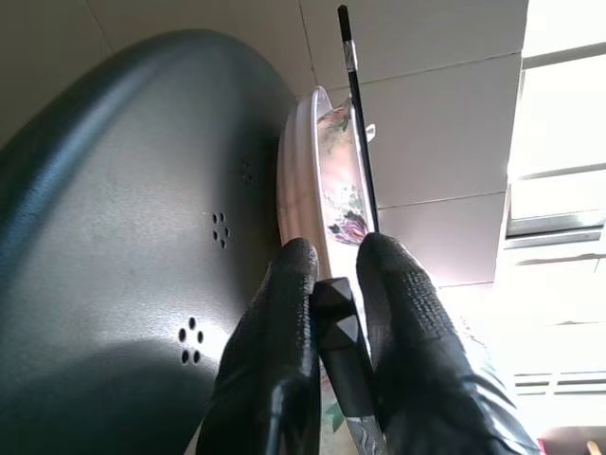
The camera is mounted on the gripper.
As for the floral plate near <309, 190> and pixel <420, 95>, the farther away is pixel <420, 95>.
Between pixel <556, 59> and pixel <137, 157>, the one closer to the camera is pixel <137, 157>.
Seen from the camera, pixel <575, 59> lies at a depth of 20.6 inches.
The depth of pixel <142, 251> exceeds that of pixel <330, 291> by 2.1 inches.
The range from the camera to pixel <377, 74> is 18.2 inches.
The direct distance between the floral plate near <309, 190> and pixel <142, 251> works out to 4.5 inches.
